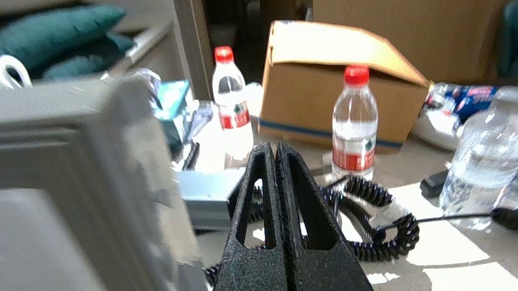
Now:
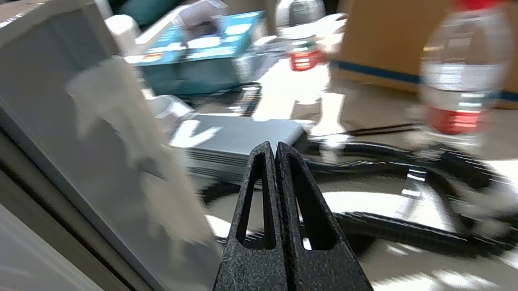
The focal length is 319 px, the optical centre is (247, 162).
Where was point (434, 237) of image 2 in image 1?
[355, 247]
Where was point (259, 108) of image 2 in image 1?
[198, 162]
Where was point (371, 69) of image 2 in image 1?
[289, 126]
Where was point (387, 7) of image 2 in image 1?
[297, 81]
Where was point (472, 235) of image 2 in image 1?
[379, 242]
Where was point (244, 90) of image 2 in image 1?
[183, 147]
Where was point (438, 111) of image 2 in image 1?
[342, 154]
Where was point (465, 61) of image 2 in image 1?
[357, 120]
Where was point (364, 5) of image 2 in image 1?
[280, 80]
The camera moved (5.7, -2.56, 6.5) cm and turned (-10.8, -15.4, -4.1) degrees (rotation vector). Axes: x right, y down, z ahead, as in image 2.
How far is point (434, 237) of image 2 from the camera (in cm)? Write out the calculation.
Same point in image 1: (355, 247)
Lens distortion: small
Corrected for the turn = (355, 247) rotated by (10.8, 15.4, 4.1) degrees = (451, 203)
Shift in y = 203 - 237 = -34 px
Pixels from centre = 203 - 162 = 41 px
Depth = (focal length × move down - pixels from centre × move ahead) / shift = (319 × (-2.56) - 41 × 6.5) / (-34) = (-816.64 - 266.5) / (-34) = -1083.14 / (-34) = 31.9 cm
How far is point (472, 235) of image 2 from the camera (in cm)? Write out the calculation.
Same point in image 1: (379, 242)
Lens distortion: small
Corrected for the turn = (379, 242) rotated by (10.8, 15.4, 4.1) degrees = (483, 201)
Shift in y = 201 - 235 = -34 px
Pixels from centre = 201 - 162 = 39 px
Depth = (focal length × move down - pixels from centre × move ahead) / shift = (319 × (-2.56) - 39 × 6.5) / (-34) = (-816.64 - 253.5) / (-34) = -1070.14 / (-34) = 31.5 cm
